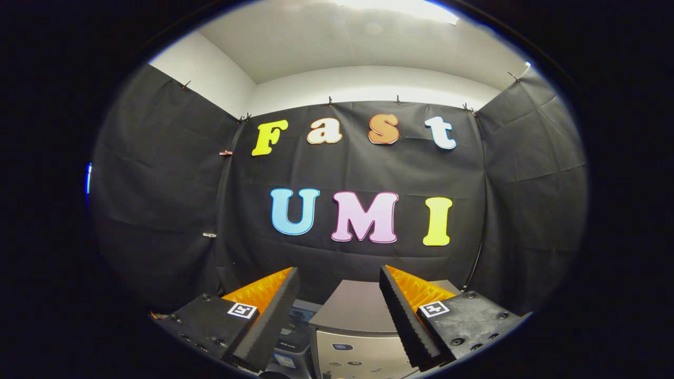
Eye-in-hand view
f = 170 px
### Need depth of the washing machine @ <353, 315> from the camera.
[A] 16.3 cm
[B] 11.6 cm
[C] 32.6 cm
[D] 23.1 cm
C

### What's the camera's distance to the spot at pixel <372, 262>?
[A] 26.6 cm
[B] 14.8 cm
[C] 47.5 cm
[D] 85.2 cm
D

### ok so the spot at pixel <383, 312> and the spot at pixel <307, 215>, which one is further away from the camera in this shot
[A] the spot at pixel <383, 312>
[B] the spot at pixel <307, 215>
B

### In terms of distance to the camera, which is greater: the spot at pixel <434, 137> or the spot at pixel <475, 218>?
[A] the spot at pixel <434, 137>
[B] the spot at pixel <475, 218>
A

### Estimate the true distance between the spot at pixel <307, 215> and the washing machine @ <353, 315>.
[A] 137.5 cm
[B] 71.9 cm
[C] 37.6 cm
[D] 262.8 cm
B

